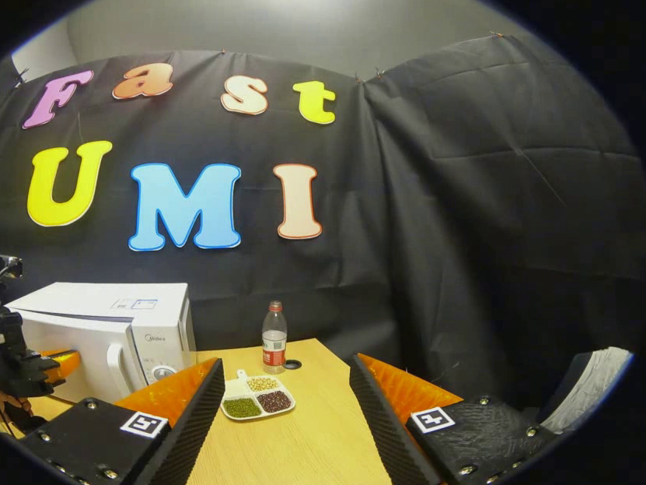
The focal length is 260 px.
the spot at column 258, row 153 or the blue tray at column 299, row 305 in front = No blue tray in this image
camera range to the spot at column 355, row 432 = 32.8 cm
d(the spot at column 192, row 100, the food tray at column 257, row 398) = 103.6 cm
